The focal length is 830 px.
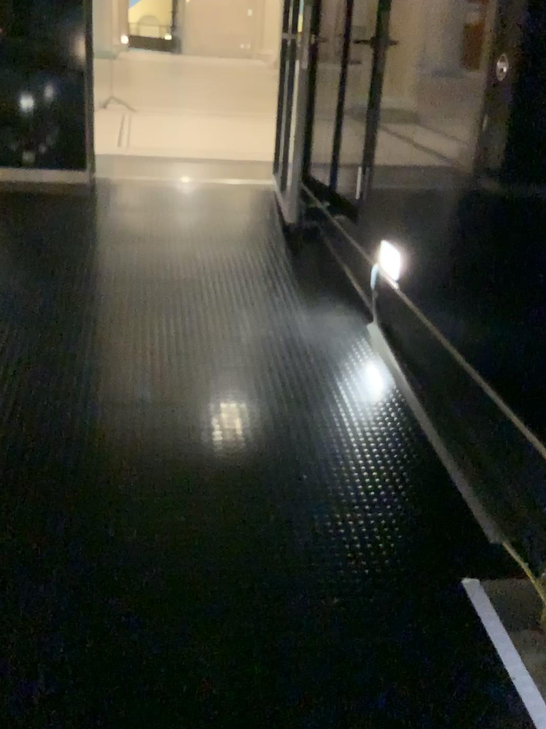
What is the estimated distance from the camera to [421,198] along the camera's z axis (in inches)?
138

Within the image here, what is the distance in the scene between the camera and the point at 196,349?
3.47 metres

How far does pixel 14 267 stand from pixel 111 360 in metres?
1.19

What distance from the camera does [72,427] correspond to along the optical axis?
286 centimetres

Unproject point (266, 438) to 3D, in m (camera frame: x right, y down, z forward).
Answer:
(-0.02, 0.26, 2.89)

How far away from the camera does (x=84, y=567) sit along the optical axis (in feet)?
7.37

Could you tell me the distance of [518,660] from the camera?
2.20 m

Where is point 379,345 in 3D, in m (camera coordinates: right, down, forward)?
(0.46, -0.08, 3.62)

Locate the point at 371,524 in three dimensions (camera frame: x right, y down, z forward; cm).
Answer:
(29, 47, 250)

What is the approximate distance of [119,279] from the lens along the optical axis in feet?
13.5

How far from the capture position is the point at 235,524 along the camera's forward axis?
2458 millimetres

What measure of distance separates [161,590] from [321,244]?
3.01m

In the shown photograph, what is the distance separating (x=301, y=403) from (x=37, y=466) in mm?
989

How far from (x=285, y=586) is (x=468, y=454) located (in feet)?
2.92

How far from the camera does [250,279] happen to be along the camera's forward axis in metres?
4.29

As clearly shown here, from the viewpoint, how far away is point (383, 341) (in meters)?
3.65
